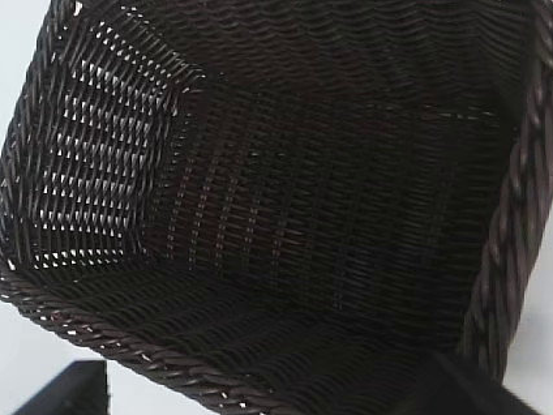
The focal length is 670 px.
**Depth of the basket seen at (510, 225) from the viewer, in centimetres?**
21.3 centimetres

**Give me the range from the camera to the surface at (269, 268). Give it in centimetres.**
36.6 centimetres

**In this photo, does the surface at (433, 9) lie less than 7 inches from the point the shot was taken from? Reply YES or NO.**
NO

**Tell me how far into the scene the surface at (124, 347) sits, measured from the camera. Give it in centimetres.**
29.0 centimetres

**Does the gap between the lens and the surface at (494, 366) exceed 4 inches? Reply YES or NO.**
YES

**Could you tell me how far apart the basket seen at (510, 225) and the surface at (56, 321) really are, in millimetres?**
213 millimetres

